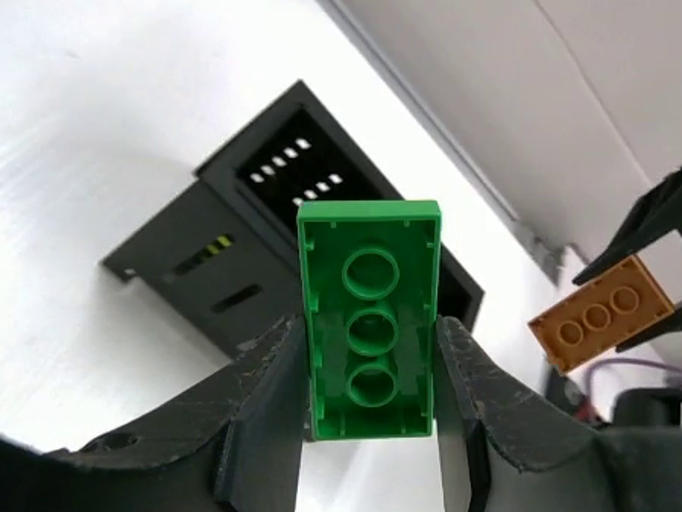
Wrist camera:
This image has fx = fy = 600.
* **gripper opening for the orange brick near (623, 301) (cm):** 3.1
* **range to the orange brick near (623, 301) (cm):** 27.7
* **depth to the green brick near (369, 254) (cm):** 13.5
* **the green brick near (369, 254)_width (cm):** 3.1
